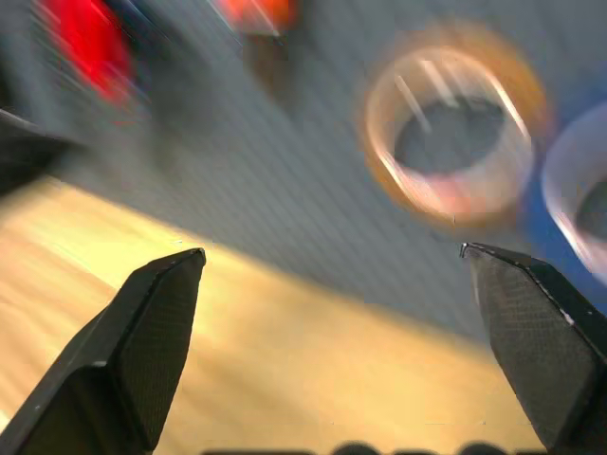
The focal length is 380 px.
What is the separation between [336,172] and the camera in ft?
0.890

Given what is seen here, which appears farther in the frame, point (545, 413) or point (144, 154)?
point (144, 154)

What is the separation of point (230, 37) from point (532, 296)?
0.248 meters

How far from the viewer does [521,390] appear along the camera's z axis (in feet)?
0.262

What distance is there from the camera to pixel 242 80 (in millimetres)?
269

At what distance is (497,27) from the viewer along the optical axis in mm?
172

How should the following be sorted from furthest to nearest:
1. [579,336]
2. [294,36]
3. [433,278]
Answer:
[433,278], [294,36], [579,336]

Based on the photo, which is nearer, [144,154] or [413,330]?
[413,330]

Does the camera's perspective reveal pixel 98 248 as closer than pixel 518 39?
No

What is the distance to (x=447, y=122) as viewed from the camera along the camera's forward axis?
206mm

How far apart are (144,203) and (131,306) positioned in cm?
42.8

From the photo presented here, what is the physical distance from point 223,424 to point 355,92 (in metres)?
0.258

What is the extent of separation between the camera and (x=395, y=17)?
193 millimetres

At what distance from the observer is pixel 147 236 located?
0.474 meters

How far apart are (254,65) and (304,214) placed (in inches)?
4.83

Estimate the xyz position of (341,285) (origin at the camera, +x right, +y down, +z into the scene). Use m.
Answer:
(0.039, 0.052, 0.343)

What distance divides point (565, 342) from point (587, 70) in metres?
0.156

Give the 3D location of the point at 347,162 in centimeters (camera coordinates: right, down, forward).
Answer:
(3.3, -4.6, 26.0)

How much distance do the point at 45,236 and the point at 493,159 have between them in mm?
532

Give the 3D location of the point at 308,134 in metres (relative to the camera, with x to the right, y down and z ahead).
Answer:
(0.007, -0.067, 0.265)

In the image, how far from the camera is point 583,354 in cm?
6.2

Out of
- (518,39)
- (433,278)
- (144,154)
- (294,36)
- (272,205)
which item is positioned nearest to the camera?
(518,39)

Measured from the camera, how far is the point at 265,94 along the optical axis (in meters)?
0.265
